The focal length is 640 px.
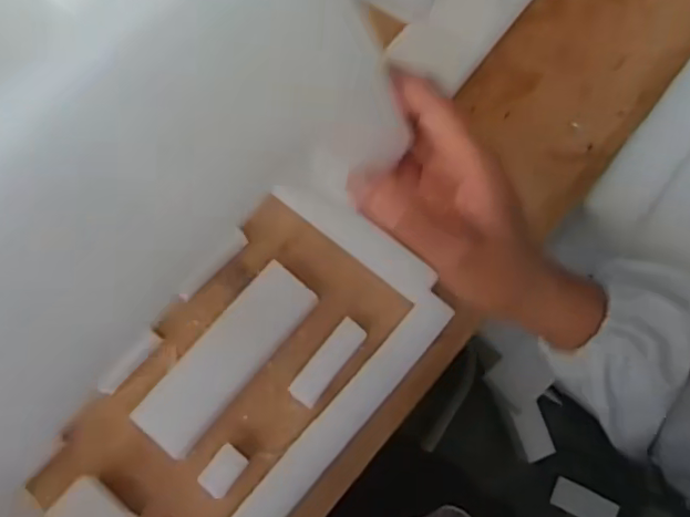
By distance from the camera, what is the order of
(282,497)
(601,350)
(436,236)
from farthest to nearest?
(282,497) > (601,350) > (436,236)

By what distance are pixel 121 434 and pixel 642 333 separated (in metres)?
0.419

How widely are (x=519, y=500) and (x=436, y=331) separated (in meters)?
0.708

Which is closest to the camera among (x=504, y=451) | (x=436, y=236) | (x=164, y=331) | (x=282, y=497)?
(x=436, y=236)

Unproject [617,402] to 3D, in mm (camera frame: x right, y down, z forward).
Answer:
(141, 74, 321)

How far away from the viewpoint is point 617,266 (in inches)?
13.35

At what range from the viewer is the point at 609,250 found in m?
0.611

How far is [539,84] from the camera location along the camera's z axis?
641 mm

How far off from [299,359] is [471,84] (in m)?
0.328

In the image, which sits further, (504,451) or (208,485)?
(504,451)

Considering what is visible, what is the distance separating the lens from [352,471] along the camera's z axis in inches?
21.27

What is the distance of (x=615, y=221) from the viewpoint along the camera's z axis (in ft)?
2.012

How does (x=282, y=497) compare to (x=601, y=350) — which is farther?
(x=282, y=497)

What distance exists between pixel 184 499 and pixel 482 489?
0.736 metres

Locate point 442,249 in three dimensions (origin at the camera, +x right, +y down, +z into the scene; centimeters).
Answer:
(4.4, -0.4, 27.9)

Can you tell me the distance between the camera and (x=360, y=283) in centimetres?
56.6

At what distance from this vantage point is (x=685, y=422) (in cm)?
32.5

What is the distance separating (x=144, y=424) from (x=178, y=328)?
0.282ft

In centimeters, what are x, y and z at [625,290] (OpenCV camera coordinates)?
(14.6, 1.7, 32.1)

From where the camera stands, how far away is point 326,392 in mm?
542

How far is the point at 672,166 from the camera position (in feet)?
2.027

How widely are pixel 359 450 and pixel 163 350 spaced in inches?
7.40

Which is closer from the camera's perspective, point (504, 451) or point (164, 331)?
point (164, 331)
